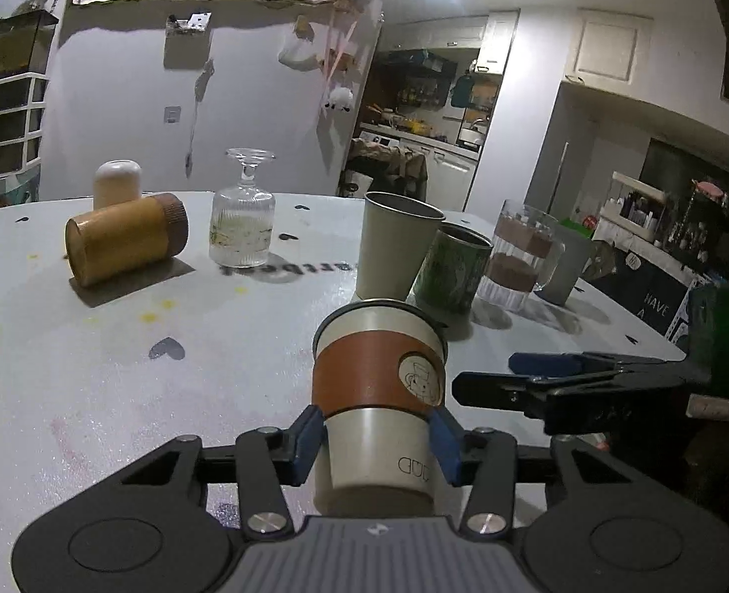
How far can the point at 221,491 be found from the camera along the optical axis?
0.159 metres

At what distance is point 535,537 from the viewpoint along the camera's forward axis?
4.9cm

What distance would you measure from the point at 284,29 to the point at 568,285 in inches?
45.32

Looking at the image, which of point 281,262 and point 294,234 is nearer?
point 281,262

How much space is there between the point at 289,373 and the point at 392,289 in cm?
15.2

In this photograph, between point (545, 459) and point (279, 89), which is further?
point (279, 89)

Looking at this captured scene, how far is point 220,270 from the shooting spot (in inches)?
14.63

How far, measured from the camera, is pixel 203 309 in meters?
0.301

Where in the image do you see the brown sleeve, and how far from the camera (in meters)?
[372,374], 0.143 meters

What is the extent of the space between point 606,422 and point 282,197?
0.659 meters

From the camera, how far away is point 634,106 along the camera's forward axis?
125.6 cm

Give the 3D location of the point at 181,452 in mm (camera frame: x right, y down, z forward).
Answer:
(-48, 39, 82)

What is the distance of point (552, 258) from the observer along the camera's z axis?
0.473 m

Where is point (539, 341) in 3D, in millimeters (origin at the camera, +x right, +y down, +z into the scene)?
(199, 48, 390)

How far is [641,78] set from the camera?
3.641 feet

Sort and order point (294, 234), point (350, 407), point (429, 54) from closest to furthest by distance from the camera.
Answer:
point (350, 407), point (294, 234), point (429, 54)

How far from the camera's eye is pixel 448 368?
304 millimetres

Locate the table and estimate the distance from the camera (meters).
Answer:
(103, 363), 0.211 meters
